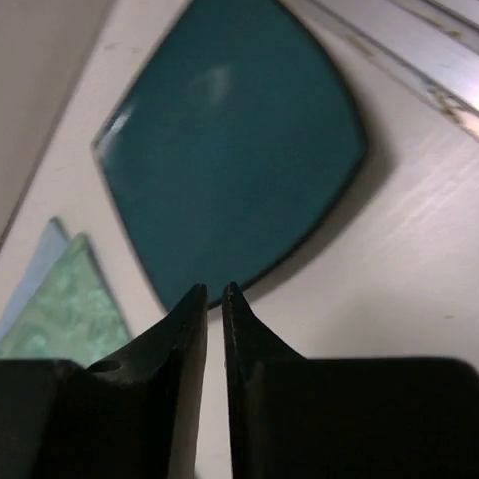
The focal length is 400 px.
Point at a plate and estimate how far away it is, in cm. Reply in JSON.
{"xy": [237, 139], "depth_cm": 23.7}
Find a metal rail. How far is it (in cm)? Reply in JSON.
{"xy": [467, 80], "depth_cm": 17.5}
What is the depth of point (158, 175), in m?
0.27
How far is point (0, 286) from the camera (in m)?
0.48
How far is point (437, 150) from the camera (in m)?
0.18
